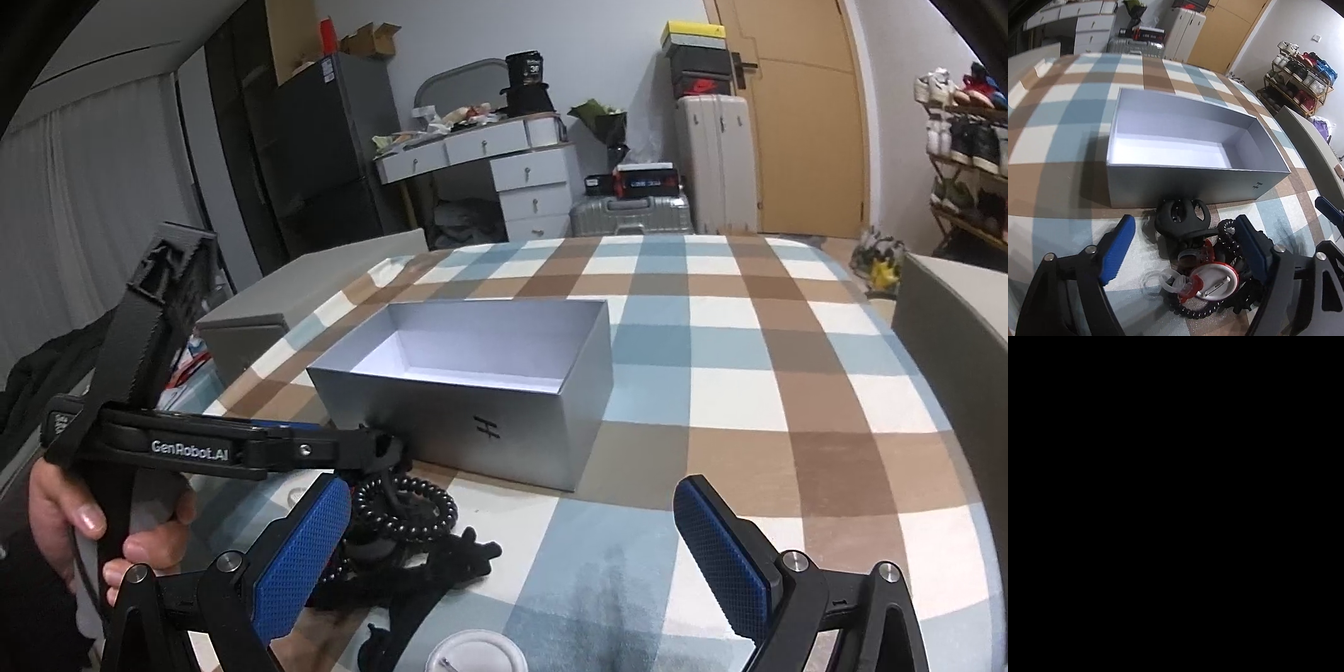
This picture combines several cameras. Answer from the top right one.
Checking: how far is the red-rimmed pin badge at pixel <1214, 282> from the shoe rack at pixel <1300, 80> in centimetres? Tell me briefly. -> 162.8cm
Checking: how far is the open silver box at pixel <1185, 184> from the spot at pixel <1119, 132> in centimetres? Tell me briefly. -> 11.1cm
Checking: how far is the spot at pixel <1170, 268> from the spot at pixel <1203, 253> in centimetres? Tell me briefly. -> 3.2cm
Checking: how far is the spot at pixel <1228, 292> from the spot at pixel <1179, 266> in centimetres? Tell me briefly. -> 5.0cm
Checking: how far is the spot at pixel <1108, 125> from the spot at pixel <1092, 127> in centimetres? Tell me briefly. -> 2.2cm
